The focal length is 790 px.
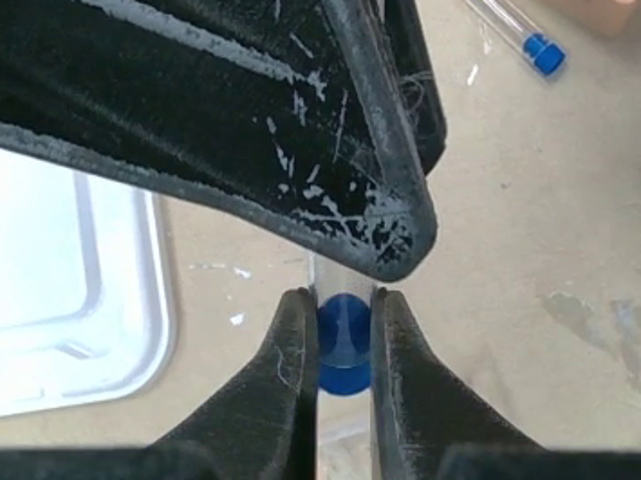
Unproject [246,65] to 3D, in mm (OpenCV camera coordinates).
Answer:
(-9, -23, 102)

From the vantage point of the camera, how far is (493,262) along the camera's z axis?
1.137 feet

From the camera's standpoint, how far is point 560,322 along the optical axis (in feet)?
1.112

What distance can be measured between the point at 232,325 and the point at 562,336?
150 mm

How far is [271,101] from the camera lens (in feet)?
0.344

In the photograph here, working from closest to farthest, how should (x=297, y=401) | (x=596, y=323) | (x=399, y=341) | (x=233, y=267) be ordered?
1. (x=297, y=401)
2. (x=399, y=341)
3. (x=596, y=323)
4. (x=233, y=267)

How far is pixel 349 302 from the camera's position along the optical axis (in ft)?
0.443

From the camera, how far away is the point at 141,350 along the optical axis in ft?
1.195

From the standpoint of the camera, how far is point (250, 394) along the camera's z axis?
0.094 m

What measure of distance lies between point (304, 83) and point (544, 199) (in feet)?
0.858

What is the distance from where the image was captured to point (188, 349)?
373 mm

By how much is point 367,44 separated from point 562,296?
10.44 inches

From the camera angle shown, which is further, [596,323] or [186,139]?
[596,323]

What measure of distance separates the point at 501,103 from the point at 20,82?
0.278m

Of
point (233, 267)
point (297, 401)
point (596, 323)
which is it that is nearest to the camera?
point (297, 401)

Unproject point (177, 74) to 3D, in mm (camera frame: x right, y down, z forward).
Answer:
(-19, -22, 103)

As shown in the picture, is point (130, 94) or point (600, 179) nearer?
point (130, 94)

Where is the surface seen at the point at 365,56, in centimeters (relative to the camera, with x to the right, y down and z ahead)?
(0.6, -2.3, 10.0)

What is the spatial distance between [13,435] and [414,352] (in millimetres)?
332

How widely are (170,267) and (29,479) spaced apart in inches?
13.70

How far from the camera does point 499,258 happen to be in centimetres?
34.6

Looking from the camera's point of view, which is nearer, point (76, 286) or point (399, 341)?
point (399, 341)

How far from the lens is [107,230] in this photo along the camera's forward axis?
37.6 cm
